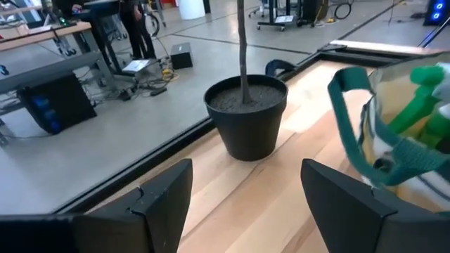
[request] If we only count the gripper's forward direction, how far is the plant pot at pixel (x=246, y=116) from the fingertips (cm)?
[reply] 17.5
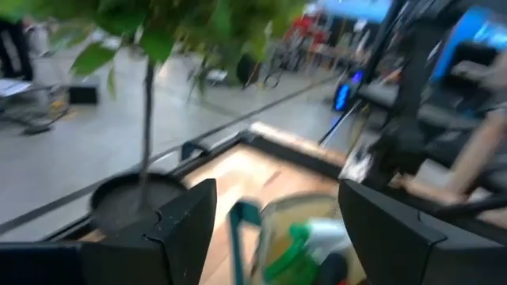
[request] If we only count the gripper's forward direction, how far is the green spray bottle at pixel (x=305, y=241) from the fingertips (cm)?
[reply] 8.3
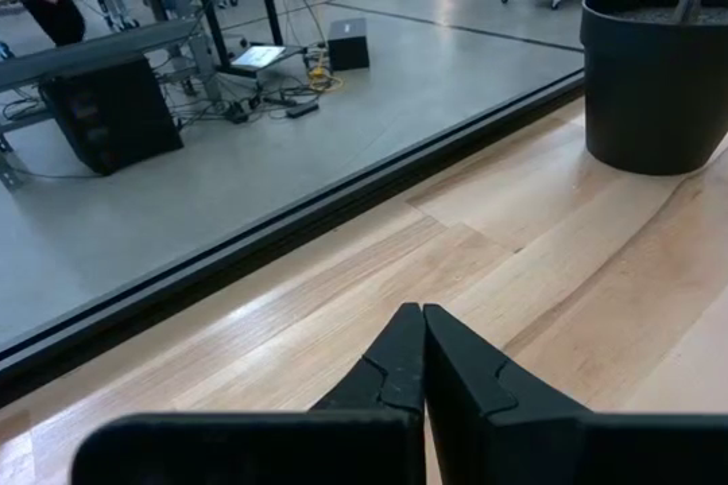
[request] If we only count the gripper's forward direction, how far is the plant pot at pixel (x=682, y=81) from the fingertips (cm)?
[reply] 16.4
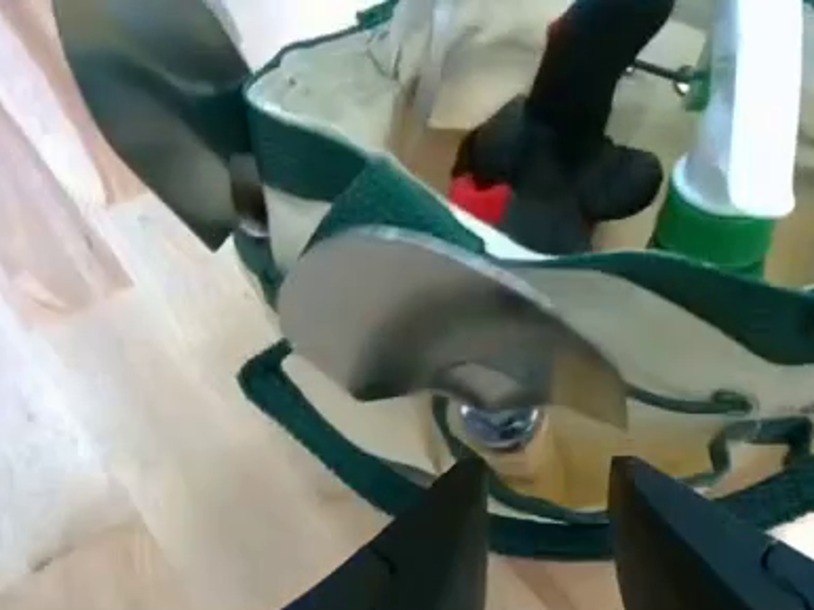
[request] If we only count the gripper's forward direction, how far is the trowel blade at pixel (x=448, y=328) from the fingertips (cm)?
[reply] 1.7
